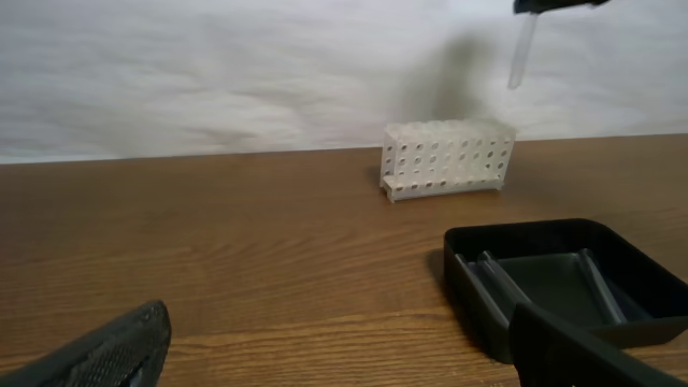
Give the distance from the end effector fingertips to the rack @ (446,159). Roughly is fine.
roughly 16 in

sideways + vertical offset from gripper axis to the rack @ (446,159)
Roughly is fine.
right: 5 in / down: 4 in

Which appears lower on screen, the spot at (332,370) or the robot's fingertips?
the spot at (332,370)

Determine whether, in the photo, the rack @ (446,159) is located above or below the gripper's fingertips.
above

